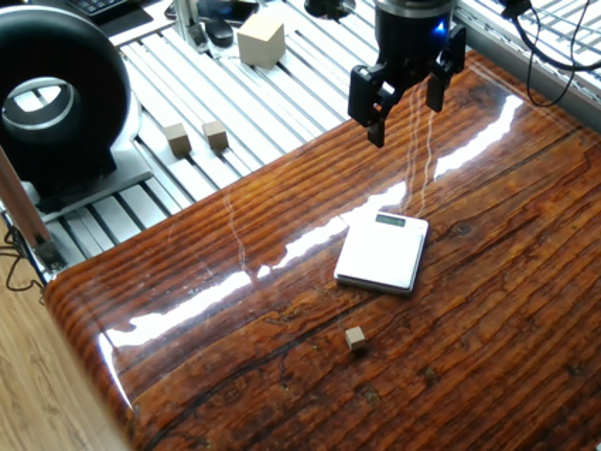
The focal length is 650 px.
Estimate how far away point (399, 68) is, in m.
0.655
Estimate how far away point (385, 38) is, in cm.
62.8
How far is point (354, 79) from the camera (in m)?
0.648
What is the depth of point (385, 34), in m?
0.625
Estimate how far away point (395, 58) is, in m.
0.642
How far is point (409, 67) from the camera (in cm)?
65.6
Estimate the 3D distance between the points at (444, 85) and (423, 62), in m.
0.062
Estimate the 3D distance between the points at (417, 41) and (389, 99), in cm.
7.2
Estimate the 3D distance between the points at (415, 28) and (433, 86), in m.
0.137
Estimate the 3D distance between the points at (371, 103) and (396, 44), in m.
0.064
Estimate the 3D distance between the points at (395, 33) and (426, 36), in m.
0.029
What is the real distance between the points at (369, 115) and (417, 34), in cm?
9.6
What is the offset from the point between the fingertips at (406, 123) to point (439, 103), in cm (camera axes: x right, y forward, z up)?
3.7, 0.5, 2.4
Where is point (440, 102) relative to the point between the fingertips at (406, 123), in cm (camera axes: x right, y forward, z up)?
3.9, 0.2, 2.4
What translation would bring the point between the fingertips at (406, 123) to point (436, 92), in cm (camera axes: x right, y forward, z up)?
3.4, -0.2, 3.5
